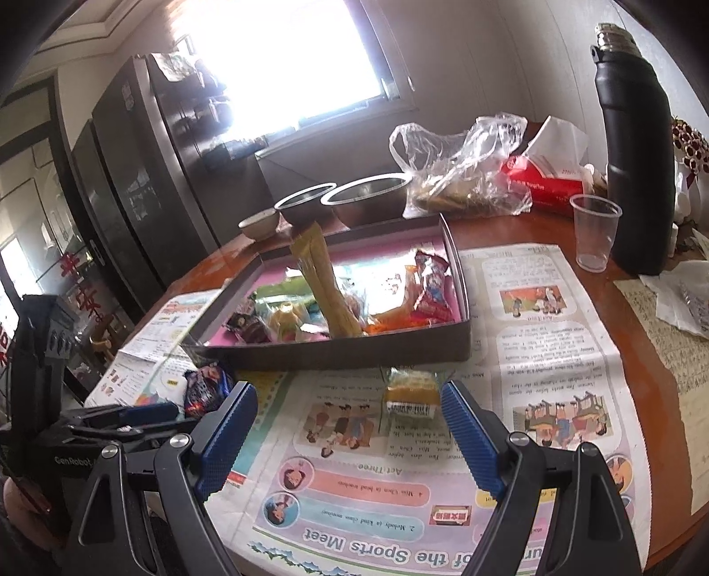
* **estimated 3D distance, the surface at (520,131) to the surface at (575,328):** 0.26 metres.
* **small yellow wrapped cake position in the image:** (410,390)
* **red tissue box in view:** Yes.
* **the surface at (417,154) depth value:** 0.42 metres.
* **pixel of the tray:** (337,355)
